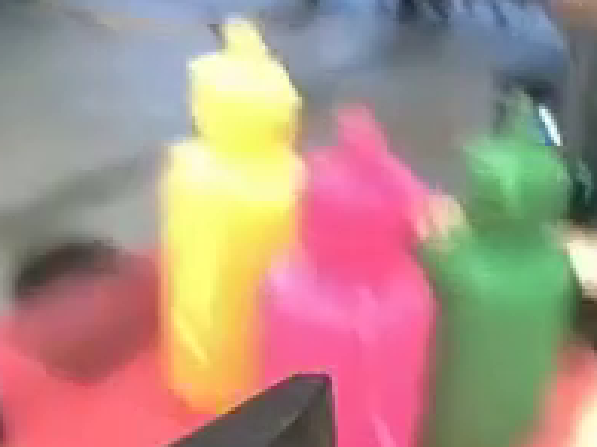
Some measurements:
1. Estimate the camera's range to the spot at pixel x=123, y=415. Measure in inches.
17.8 in
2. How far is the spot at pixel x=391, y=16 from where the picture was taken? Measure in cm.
490.2 cm
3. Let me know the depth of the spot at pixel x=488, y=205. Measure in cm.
42.6 cm
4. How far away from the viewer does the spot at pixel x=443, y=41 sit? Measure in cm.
469.9 cm
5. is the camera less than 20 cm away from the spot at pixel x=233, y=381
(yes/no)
no
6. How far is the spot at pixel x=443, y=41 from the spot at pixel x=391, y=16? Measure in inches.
13.3 in
